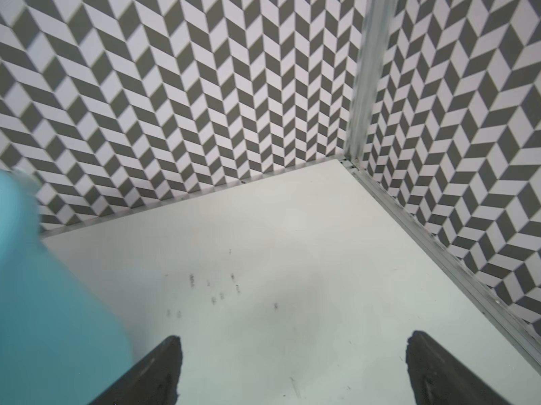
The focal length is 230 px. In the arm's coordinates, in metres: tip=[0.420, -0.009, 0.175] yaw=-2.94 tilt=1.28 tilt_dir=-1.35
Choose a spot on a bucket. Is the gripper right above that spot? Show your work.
Bucket: at (10, 316)
Spot straight below the gripper: below the picture
Gap right in the picture: about -0.127 m
Gap up in the picture: about 0.009 m
Picture right, in the arm's axes = (cos(yaw), sin(yaw)) = (cos(-2.94), sin(-2.94)) = (-0.980, -0.200)
Picture up, in the arm's axes = (-sin(yaw), cos(yaw)) = (0.200, -0.980)
Move = gap right * picture right + gap up * picture up = -0.127 * (-0.980, -0.200) + 0.009 * (0.200, -0.980) = (0.126, 0.017) m
New position = tip + move = (0.420, -0.009) + (0.126, 0.017) = (0.546, 0.008) m
Distance to move = sqrt(0.126^2 + 0.017^2) = 0.127 m
Lined up (within 0.02 m)? 0.127 >= 0.02, so no
